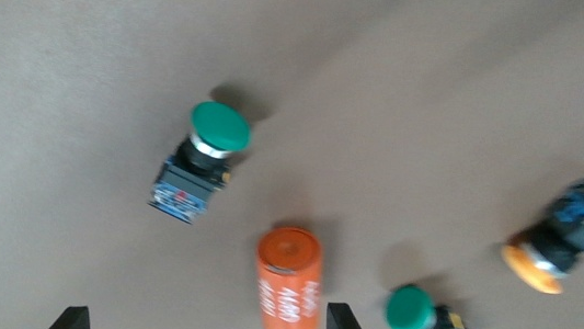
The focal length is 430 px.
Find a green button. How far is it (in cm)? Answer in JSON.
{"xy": [222, 128], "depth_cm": 24.6}
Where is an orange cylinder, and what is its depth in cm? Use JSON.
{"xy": [288, 252], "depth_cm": 29.5}
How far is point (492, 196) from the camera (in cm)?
28.3
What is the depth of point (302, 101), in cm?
26.1
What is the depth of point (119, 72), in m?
0.264
